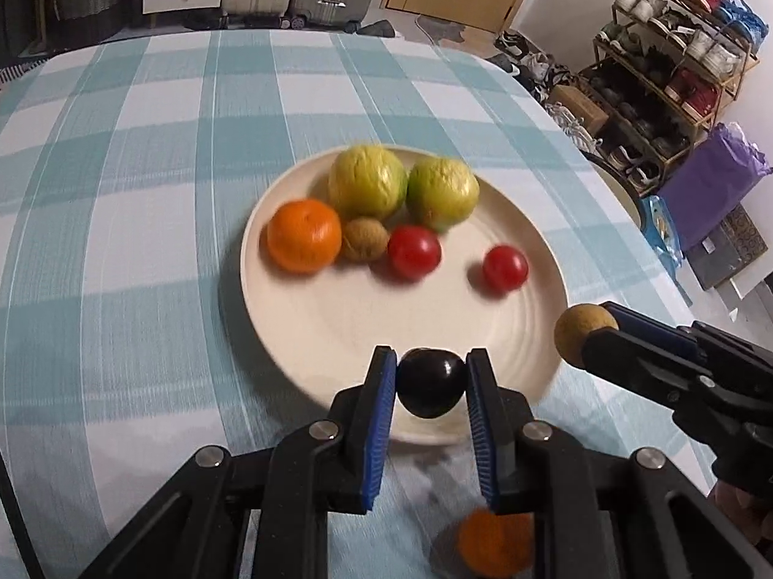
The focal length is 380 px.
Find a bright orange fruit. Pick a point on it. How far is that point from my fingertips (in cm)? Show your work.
Where the fingertips would meet: at (430, 358), depth ≈ 13.1 cm
Bright orange fruit: at (303, 232), depth ≈ 18.2 cm
Forward = object depth - fingertip depth = 18.2 - 13.1 = 5.1 cm
Right of the fingertips ≈ -6.4 cm
Down from the fingertips ≈ -4.9 cm
Straight-line distance = √(forward² + right² + down²) = √(5.1² + (-6.4)² + (-4.9)²) = 9.5 cm
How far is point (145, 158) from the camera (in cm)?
20.6
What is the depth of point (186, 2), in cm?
98.7
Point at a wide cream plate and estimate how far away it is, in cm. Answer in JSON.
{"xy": [319, 326], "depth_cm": 18.8}
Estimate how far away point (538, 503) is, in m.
0.062
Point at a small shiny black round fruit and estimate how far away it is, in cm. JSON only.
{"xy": [432, 378], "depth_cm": 11.2}
